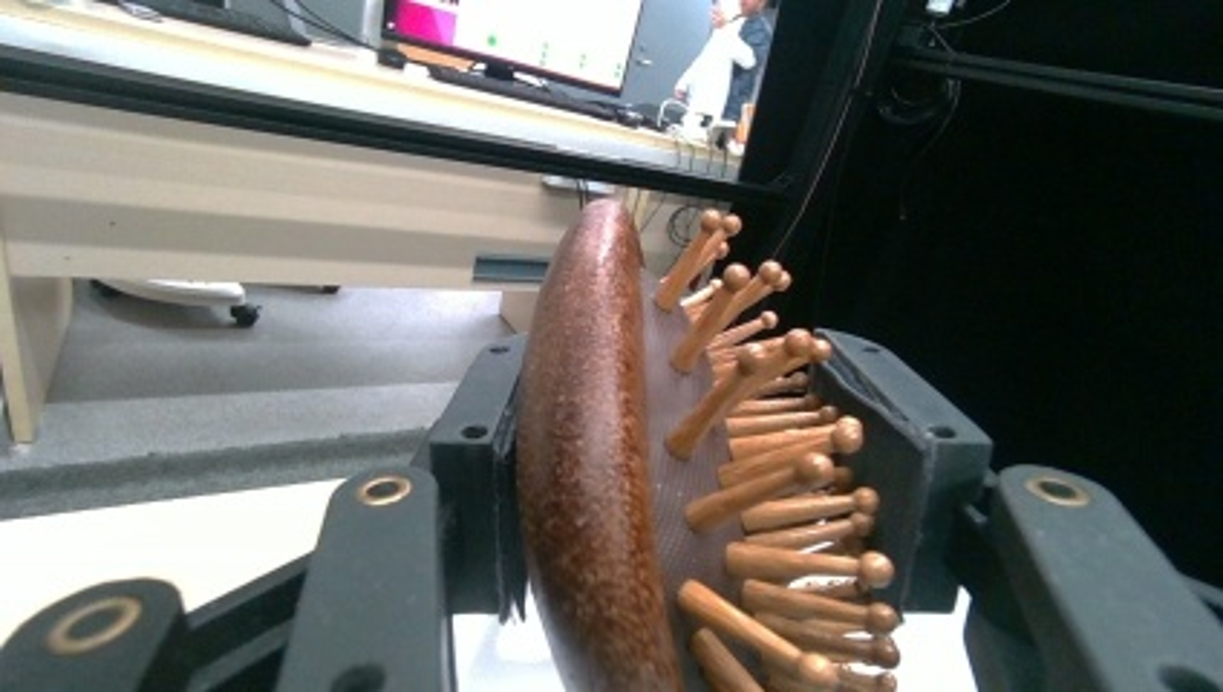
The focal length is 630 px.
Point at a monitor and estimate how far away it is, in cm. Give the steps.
Pixel: (555, 38)
Endpoints: (422, 47), (630, 47)
Size in the image = 630 - 422 = 208 px
Actual size ≈ 51.5 cm
Depth = focal length · actual size / size in the image = 630 · 51.5 / 208 = 156.0 cm
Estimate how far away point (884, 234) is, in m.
1.37
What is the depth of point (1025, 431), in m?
1.13
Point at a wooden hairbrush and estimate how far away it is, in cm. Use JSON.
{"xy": [699, 517], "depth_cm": 8.5}
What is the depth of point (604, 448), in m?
0.07
